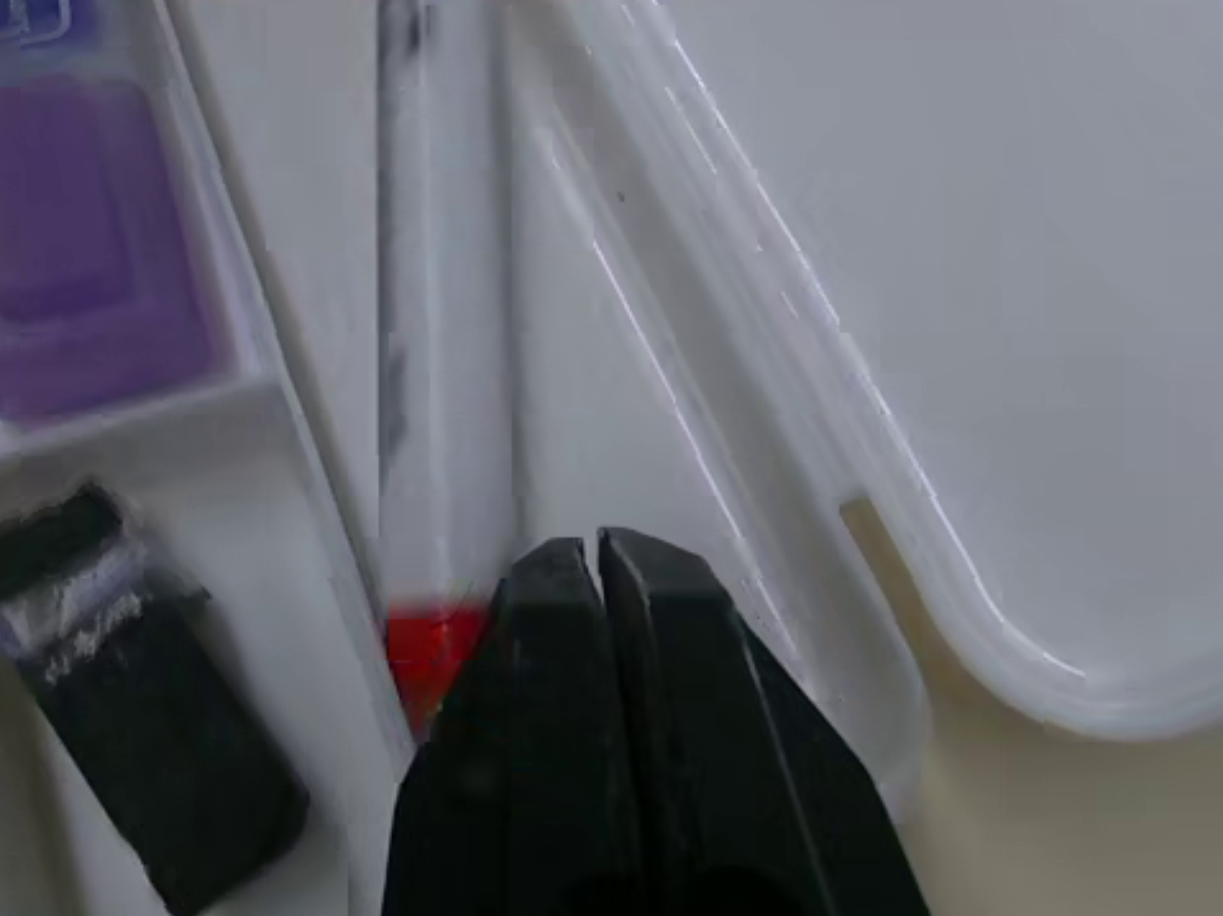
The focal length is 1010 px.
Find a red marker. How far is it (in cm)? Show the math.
Position in the image: (446, 333)
Opposite edges: (382, 286), (505, 286)
Size in pixels = 505 - 382 = 123 px
Actual size ≈ 1.5 cm
Distance from the camera = focal length · actual size / size in pixels = 1010 · 1.5 / 123 = 12.3 cm
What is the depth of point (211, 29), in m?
0.139
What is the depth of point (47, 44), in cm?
13.4
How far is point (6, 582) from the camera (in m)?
0.104
